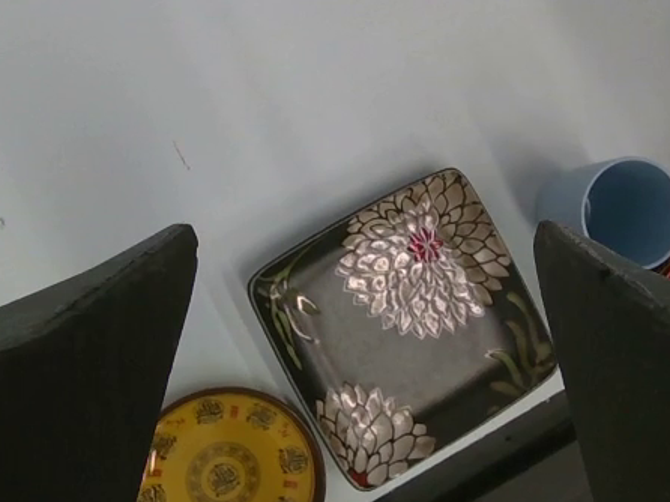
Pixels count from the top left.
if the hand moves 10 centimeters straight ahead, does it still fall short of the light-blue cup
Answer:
yes
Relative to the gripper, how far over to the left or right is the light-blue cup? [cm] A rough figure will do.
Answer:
right 19 centimeters
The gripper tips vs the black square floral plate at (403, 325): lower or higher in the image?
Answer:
higher
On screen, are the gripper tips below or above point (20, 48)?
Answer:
below
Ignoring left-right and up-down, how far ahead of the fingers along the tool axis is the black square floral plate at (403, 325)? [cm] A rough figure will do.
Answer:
12 centimeters
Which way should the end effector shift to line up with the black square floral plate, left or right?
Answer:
right
